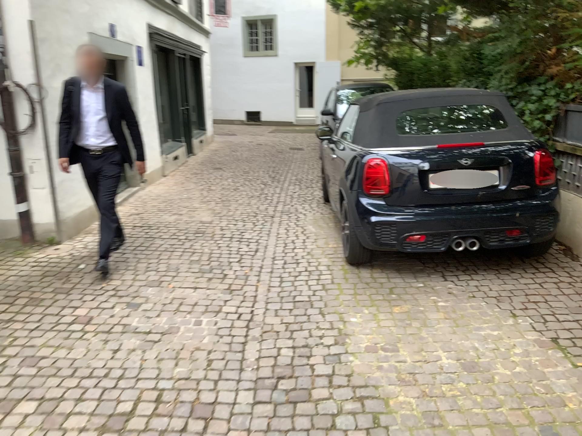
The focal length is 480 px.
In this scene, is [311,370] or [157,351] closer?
[311,370]

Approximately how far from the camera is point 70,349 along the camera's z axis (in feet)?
9.03

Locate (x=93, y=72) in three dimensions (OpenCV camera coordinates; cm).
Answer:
(-151, -114, 378)

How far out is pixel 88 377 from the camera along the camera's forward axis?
2506 millimetres

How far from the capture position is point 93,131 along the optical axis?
12.8 ft

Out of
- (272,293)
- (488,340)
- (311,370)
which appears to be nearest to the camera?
(311,370)

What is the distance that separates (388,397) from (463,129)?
2.20 metres

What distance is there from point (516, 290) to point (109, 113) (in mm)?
3355

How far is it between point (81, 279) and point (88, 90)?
58.4 inches

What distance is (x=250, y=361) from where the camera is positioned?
264 cm

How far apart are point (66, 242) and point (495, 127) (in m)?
3.80

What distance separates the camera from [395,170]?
3.58 meters

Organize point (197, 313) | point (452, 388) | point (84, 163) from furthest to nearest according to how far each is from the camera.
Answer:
1. point (84, 163)
2. point (197, 313)
3. point (452, 388)

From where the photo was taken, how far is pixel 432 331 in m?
2.85

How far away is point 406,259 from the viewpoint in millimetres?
3896

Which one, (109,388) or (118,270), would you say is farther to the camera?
(118,270)

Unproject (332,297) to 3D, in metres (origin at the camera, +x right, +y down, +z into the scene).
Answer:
(0.32, 0.55, 3.36)

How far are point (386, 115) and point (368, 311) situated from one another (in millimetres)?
1570

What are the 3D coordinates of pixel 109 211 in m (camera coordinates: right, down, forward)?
(-1.50, -0.06, 4.11)

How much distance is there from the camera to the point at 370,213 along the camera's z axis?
362 cm

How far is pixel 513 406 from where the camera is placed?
220 centimetres

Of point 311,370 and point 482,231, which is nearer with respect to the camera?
point 311,370

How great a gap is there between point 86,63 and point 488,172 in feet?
10.4
